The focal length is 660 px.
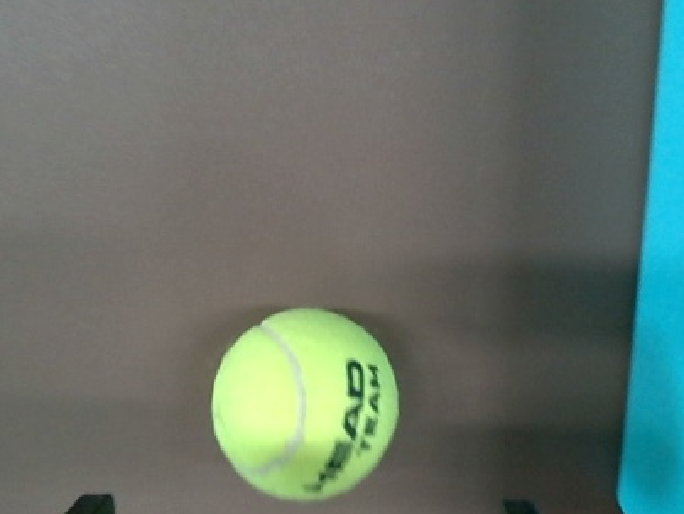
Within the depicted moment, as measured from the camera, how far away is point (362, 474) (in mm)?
221

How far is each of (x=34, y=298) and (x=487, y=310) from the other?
18.3 centimetres

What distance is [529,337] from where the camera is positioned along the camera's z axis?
26.7 centimetres

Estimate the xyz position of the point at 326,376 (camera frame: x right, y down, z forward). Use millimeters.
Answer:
(-5, 39, 213)

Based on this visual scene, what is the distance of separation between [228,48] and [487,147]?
0.345ft

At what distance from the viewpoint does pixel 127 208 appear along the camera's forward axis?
258mm

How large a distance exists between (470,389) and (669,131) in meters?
0.12

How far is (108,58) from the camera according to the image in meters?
0.25

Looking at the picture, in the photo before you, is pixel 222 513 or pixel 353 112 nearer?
pixel 353 112

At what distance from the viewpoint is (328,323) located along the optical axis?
233 mm

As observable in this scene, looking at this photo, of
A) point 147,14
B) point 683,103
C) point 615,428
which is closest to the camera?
point 683,103

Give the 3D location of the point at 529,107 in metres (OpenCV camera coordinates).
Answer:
(0.072, -0.057, 0.251)

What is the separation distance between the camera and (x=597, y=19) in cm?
24.5

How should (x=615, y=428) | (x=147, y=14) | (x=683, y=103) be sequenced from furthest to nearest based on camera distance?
(x=615, y=428), (x=147, y=14), (x=683, y=103)

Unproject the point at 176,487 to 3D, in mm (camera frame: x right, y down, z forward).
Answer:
(-71, 99, 279)

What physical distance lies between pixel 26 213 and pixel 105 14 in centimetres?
8.3

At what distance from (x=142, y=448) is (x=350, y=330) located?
0.11 meters

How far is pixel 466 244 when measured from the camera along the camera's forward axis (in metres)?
0.26

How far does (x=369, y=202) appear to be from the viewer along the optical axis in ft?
0.84

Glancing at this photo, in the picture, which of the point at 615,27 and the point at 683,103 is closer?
the point at 683,103

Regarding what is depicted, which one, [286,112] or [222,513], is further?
[222,513]

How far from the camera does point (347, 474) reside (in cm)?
21.5

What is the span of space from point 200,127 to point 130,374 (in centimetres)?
10.5
